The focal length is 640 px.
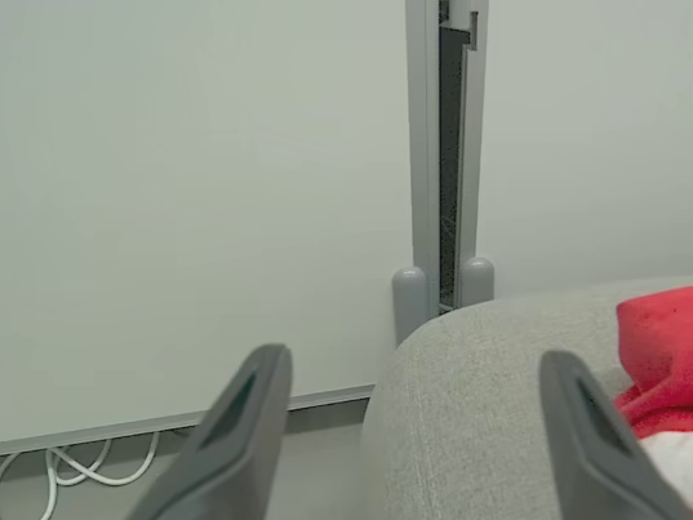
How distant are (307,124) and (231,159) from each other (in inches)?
3.17

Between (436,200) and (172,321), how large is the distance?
0.318 metres

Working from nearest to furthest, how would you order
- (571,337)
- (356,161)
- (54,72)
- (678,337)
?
(678,337) < (571,337) < (54,72) < (356,161)

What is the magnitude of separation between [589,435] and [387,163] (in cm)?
58.7

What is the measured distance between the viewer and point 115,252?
0.667m

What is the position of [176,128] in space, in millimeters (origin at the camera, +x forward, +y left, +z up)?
(619, 156, 119)

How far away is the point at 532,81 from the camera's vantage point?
63.2 centimetres

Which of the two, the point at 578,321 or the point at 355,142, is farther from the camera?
the point at 355,142

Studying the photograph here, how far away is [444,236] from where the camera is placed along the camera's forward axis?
72.1 cm

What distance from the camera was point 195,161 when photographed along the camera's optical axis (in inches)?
24.98

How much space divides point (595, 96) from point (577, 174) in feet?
0.279

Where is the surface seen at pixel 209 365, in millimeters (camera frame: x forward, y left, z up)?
(746, 159, -124)

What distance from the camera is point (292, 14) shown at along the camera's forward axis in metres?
0.586

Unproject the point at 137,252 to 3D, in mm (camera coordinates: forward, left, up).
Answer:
(670, 211, 6)

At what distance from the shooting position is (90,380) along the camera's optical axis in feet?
2.407

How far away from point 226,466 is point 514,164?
637mm

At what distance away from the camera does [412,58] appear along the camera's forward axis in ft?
2.012

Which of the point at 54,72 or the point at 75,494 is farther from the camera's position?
the point at 75,494

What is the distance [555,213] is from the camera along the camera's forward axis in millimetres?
705

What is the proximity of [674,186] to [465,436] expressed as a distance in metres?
0.514

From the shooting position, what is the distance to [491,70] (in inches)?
24.58

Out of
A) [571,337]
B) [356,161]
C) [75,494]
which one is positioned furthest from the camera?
[75,494]

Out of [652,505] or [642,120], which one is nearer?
[652,505]
